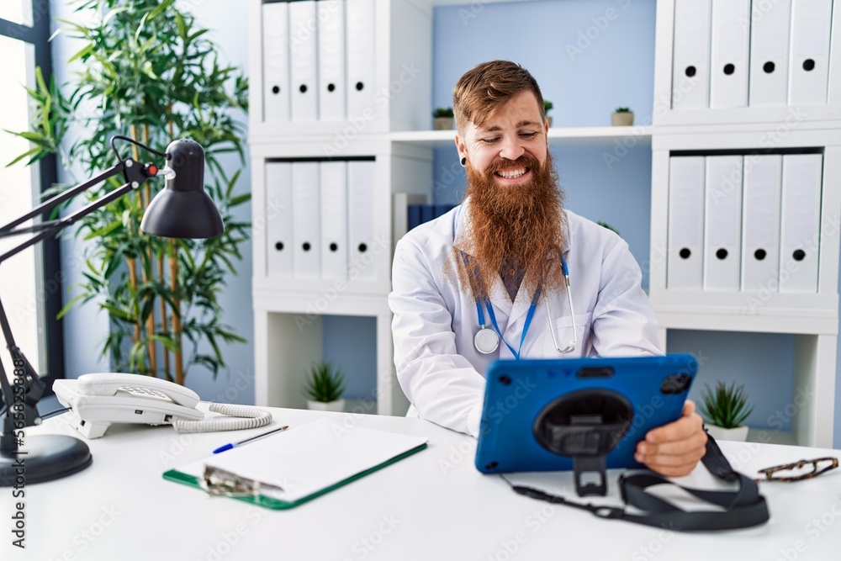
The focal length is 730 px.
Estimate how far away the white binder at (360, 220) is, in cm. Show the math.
Endpoints: (360, 161), (362, 279)
Physical size ≈ 39.5 cm
Size in pixels = √((362 − 360)² + (279 − 161)²) = 118 px
Depth = focal length × physical size / size in pixels = 730 × 39.5 / 118 = 244.4 cm
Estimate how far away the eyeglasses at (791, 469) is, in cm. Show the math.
Endpoints: (755, 480), (838, 462)
Physical size ≈ 12.9 cm
Size in pixels = √((838 − 755)² + (480 − 462)²) = 85 px
Depth = focal length × physical size / size in pixels = 730 × 12.9 / 85 = 110.8 cm
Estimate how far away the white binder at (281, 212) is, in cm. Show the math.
Endpoints: (278, 162), (280, 277)
Physical size ≈ 39.6 cm
Size in pixels = √((280 − 278)² + (277 − 162)²) = 115 px
Depth = focal length × physical size / size in pixels = 730 × 39.6 / 115 = 251.4 cm
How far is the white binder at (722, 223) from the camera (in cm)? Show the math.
Endpoints: (725, 155), (722, 290)
Physical size ≈ 39.9 cm
Size in pixels = √((725 − 722)² + (290 − 155)²) = 135 px
Depth = focal length × physical size / size in pixels = 730 × 39.9 / 135 = 215.8 cm
